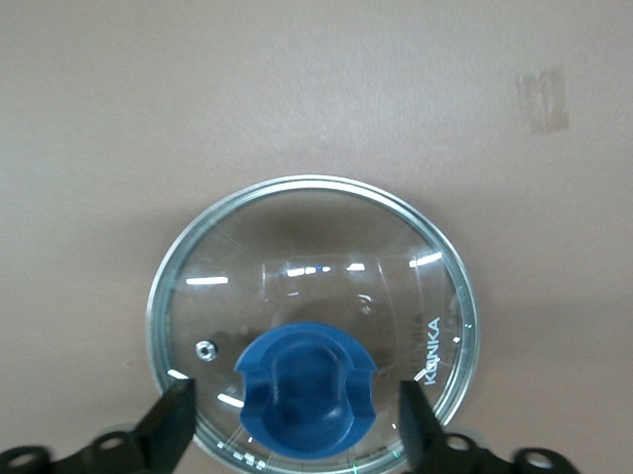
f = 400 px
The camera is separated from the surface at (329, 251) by 20.1 centimeters.
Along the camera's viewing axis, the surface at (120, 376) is 22.0 centimeters out.
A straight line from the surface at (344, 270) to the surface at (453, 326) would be 6.4 centimeters long.
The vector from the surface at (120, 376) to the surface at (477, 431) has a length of 20.1 centimeters.
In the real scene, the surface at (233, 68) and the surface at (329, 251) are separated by 10.1 centimeters, point to point.
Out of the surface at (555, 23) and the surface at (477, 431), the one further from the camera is the surface at (477, 431).
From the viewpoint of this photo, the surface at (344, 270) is 20.2 centimeters away.
